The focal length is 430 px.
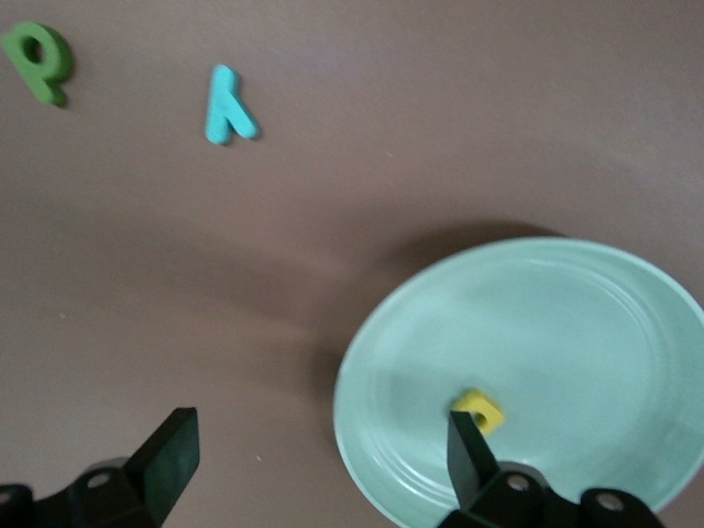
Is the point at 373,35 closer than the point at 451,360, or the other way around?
the point at 373,35

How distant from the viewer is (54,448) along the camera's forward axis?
0.931 ft

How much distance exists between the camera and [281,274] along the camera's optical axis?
0.765 ft

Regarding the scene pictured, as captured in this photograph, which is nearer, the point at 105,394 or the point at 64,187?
the point at 64,187

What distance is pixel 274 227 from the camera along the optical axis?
0.225 m

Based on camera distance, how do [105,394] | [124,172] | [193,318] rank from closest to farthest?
1. [124,172]
2. [193,318]
3. [105,394]

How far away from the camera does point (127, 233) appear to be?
0.231m

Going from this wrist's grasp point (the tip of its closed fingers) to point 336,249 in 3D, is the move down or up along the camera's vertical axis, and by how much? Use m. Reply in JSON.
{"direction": "up", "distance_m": 0.069}

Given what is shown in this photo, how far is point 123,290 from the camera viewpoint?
0.795ft

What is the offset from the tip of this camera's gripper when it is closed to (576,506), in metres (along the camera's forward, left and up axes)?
(-0.062, -0.064, 0.002)

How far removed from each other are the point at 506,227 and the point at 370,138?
8.3cm

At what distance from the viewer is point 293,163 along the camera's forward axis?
0.701ft

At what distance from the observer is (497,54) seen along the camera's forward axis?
19.3 centimetres

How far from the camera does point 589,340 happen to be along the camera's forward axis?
0.229 m

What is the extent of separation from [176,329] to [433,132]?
0.592 ft

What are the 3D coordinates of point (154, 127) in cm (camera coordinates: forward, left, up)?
(21.2, 10.0, 7.0)

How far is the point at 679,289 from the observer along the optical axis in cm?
19.4

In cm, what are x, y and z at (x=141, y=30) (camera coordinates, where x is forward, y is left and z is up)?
(19.8, 10.0, 11.1)

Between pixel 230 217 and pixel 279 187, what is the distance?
32 mm

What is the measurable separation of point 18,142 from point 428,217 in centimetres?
21.6

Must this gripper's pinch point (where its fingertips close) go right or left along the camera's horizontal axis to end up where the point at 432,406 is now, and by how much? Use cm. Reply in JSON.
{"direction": "right", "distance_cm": 5.6}

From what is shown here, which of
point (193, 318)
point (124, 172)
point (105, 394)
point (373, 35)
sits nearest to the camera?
point (373, 35)

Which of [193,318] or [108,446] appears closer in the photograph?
[193,318]

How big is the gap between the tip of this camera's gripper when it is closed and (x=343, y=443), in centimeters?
7.9

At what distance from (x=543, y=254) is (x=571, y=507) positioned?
0.127 meters

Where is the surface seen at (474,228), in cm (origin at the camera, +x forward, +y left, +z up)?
(21.8, -6.1, 1.9)

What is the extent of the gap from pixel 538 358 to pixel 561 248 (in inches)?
2.79
